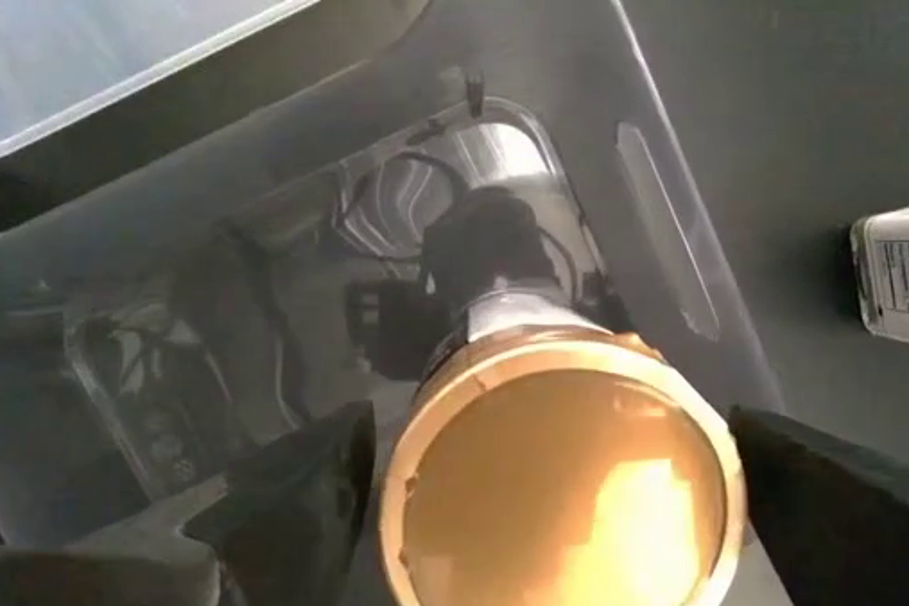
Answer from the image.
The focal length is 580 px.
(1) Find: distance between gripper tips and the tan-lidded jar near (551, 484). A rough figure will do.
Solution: 3 centimeters
